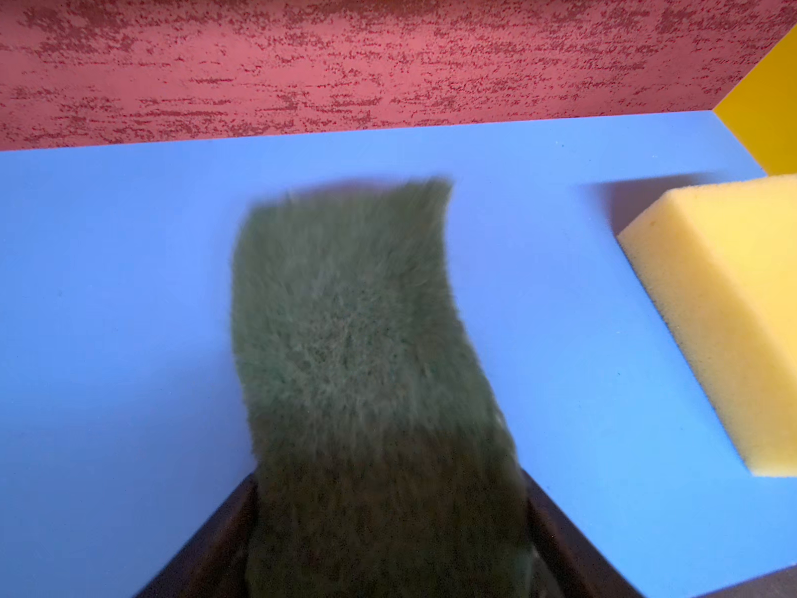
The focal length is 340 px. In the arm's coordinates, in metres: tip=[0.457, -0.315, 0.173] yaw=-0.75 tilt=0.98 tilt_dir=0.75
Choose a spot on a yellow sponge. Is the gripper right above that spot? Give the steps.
Yellow sponge: at (749, 321)
Spot straight below the gripper: (381, 488)
Error right in the image ≈ 0.123 m
Error up in the image ≈ 0.045 m
Image right, in the arm's axes = (cos(yaw), sin(yaw)) = (cos(-0.75), sin(-0.75)) = (0.732, -0.682)
Image up, in the arm's axes = (-sin(yaw), cos(yaw)) = (0.682, 0.732)
Move = error right × image right + error up × image up = 0.123 × (0.732, -0.682) + 0.045 × (0.682, 0.732) = (0.121, -0.051) m
Target = tip + move = (0.457, -0.315) + (0.121, -0.051) = (0.578, -0.366) m
Distance to move = √(0.121² + (-0.051)²) = 0.131 m
Lined up (within 0.02 m)? 0.131 ≥ 0.02, so no
